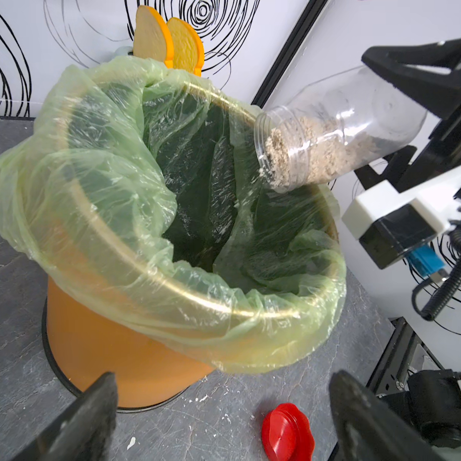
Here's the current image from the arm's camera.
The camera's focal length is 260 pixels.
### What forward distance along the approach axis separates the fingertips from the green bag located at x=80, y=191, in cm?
approx. 5.1 cm

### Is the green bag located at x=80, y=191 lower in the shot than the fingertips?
no

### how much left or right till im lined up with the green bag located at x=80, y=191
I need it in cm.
left 6.5 cm

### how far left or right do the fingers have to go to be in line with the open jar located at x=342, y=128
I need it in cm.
right 9.3 cm

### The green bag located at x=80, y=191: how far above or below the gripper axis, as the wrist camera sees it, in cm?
up 5.1 cm

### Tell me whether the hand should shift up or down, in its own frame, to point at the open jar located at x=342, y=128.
up

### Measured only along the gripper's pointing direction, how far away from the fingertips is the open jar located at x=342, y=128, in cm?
approx. 15.2 cm

